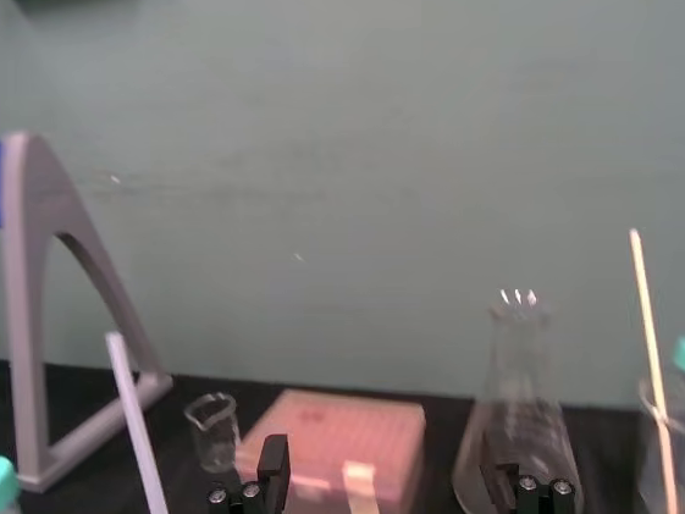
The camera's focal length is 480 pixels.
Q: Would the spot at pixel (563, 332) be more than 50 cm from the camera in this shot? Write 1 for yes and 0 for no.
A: 1
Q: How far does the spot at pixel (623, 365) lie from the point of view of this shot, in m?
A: It's roughly 0.643 m from the lens.
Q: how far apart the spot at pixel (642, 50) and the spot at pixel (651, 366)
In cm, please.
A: Roughly 41.5 cm.
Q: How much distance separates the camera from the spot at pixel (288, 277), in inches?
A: Roughly 30.5 in.
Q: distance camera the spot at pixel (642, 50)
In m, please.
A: Roughly 0.536 m from the viewpoint.
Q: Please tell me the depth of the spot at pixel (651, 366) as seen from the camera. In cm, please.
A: 28.9 cm, roughly.
